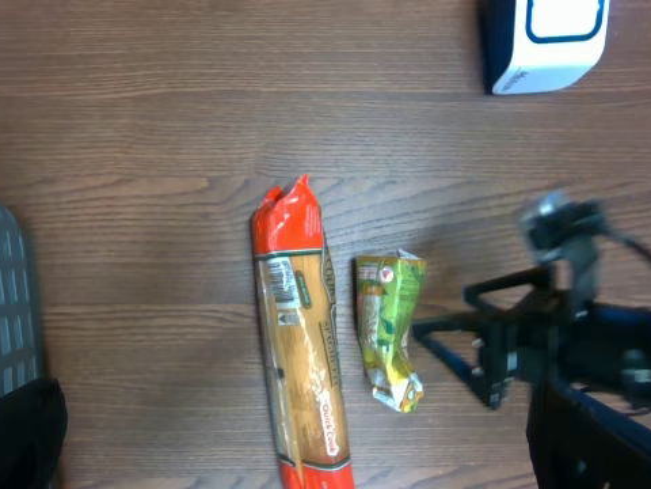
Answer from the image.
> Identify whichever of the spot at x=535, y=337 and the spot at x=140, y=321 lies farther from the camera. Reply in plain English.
Between the spot at x=535, y=337 and the spot at x=140, y=321, the object deeper in the scene is the spot at x=140, y=321.
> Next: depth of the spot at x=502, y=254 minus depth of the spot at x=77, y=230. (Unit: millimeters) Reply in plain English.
Measured from the camera, the spot at x=502, y=254 sits behind the spot at x=77, y=230 by 61 millimeters.
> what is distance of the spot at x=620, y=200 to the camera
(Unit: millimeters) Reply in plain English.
The depth at the spot at x=620, y=200 is 486 millimeters.
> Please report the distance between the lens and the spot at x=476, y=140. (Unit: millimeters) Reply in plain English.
From the viewpoint of this photo, the spot at x=476, y=140 is 468 millimeters away.
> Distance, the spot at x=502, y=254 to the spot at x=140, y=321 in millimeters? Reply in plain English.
The distance of the spot at x=502, y=254 from the spot at x=140, y=321 is about 364 millimeters.
